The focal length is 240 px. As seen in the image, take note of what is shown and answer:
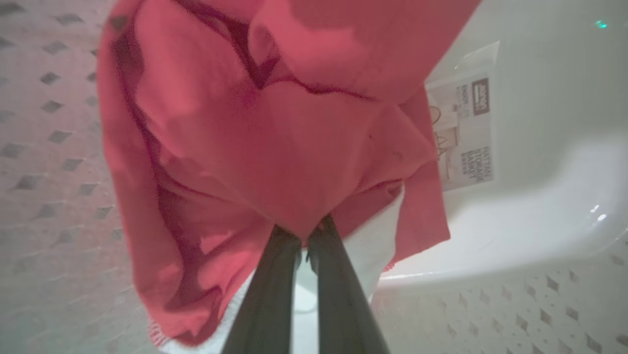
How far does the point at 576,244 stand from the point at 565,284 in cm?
2.5

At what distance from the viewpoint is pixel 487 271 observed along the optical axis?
0.156 meters

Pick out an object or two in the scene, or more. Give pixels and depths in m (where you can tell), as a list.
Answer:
- clothes (274, 147)
- basket (549, 216): 0.133 m

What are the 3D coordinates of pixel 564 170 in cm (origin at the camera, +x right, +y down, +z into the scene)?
(13.3, 0.0, 12.1)

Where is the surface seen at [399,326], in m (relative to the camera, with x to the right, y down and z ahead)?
(0.058, 0.106, 0.159)

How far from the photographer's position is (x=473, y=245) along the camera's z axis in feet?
0.500

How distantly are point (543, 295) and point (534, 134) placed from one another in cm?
9.8

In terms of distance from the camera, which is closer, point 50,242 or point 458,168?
point 50,242

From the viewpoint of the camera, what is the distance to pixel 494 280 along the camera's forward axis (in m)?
0.155

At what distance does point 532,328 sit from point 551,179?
8.6 centimetres

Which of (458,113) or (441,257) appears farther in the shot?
(441,257)

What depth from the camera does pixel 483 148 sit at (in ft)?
0.421

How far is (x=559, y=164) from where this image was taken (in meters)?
0.121

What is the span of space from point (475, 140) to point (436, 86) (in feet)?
0.122

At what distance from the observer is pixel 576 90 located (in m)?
0.106

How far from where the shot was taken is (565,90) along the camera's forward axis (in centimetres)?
10.8

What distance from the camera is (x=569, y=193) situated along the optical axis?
12.4cm
